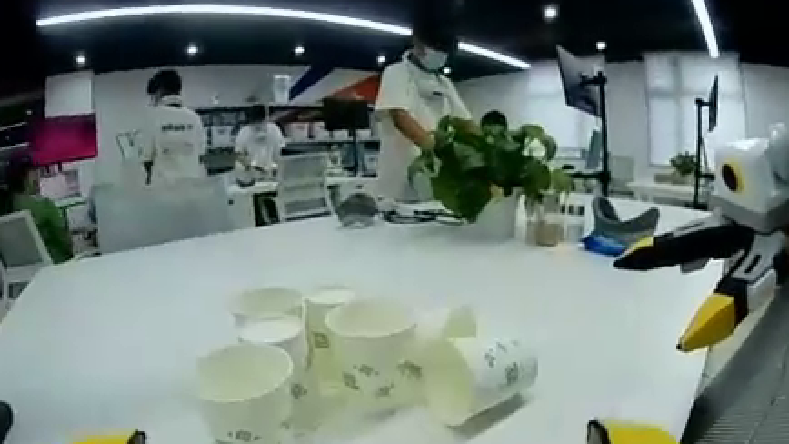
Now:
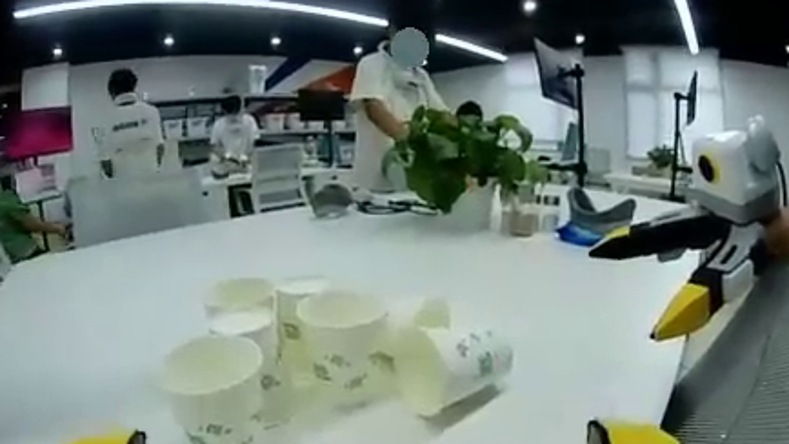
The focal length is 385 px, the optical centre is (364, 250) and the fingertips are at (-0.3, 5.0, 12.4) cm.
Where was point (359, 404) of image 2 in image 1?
[386, 413]
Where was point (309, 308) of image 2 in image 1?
[338, 318]
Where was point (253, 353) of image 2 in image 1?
[283, 361]
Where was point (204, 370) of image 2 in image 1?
[235, 378]
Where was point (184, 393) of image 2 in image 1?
[215, 401]
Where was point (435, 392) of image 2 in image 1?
[463, 401]
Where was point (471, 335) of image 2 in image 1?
[498, 345]
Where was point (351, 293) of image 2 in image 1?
[379, 303]
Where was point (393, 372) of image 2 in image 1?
[420, 381]
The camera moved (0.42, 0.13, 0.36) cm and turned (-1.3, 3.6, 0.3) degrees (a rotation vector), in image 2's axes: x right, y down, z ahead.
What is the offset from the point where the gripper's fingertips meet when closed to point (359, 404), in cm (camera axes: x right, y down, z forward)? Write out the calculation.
Same point in image 1: (386, 413)
Lens distortion: small
With the camera's turn undone = (386, 413) rotated by (1.3, -3.6, -0.3) degrees = (363, 402)
Disparity in x = 363 − 359 = 4 px, too small to triangulate
Depth by eye ≈ 31.2 cm
Right of the camera ≈ -0.5 cm
Down from the camera ≈ 13.2 cm
Offset = (right, down, depth) − fingertips = (-0.5, 13.2, 31.2) − (-0.3, 5.0, 12.4) = (-0.2, 8.2, 18.8) cm
Would closing now pinch that exact spot? no
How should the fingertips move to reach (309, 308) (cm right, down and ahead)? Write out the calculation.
Same point in image 1: (338, 318)
Lens distortion: small
With the camera's turn undone = (338, 318) rotated by (1.3, -3.6, -0.3) degrees = (314, 310)
Disparity in x = 314 − 309 = 5 px, too small to triangulate
Depth by eye ≈ 31.7 cm
Right of the camera = (x − centre x) × depth / focal length = (309 − 364) × 31.7 / 385 = -4.5 cm
Down from the camera = (y − centre y) × depth / focal length = (308 − 250) × 31.7 / 385 = 4.8 cm
Offset = (right, down, depth) − fingertips = (-4.5, 4.8, 31.7) − (-0.3, 5.0, 12.4) = (-4.2, -0.2, 19.3) cm
Would closing now pinch that exact spot? no
